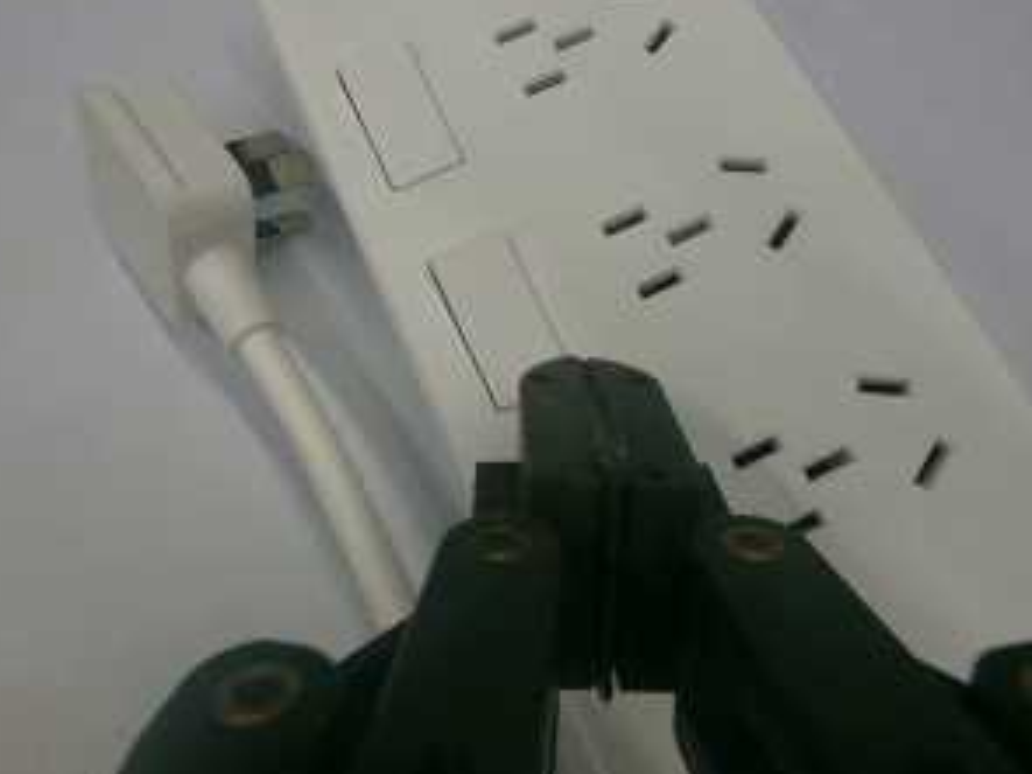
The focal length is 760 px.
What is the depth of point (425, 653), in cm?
5.6
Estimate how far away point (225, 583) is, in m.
0.139
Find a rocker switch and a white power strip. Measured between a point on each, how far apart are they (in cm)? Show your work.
Rocker switch: pixel (495, 316), depth: about 12.3 cm
White power strip: pixel (687, 183), depth: about 12.8 cm
Gap in the image plane: about 3.9 cm
Depth gap = 12.8 - 12.3 = 0.5 cm
Total distance = sqrt(gap in the image plane^2 + depth gap^2) = sqrt(3.9^2 + 0.5^2) = 3.9 cm
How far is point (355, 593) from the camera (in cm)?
13.8
